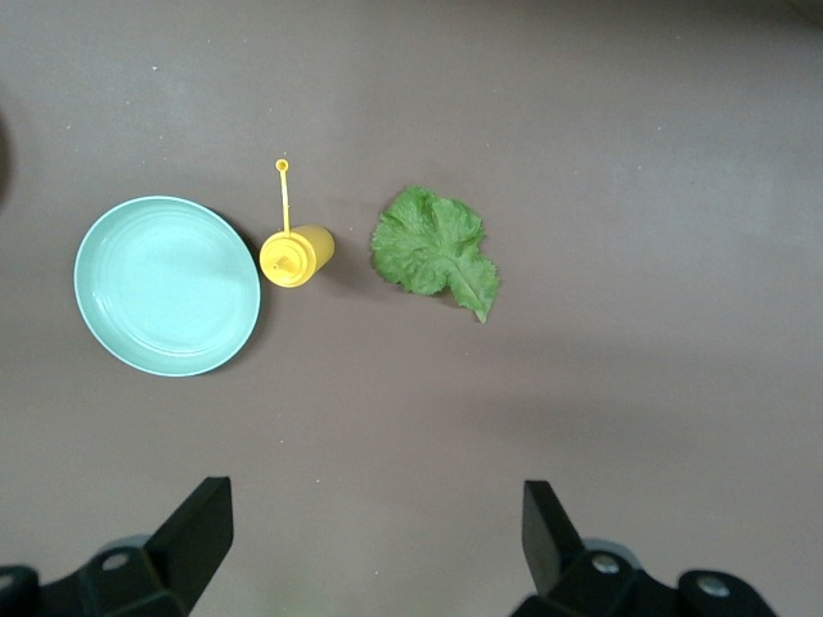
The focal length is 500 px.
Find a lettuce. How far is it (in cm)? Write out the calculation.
Pixel: (435, 247)
Edge pixels: (377, 224), (498, 273)
Apparent size = sqrt((498 - 377)**2 + (273 - 224)**2) = 131 px
Physical size ~ 14.2 cm
Depth = focal length * physical size / apparent size = 500 * 14.2 / 131 = 54.2 cm
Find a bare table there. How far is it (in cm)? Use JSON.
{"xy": [372, 527], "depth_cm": 62.6}
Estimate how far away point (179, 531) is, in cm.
11.8
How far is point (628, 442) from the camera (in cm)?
60.6
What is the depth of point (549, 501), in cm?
13.1
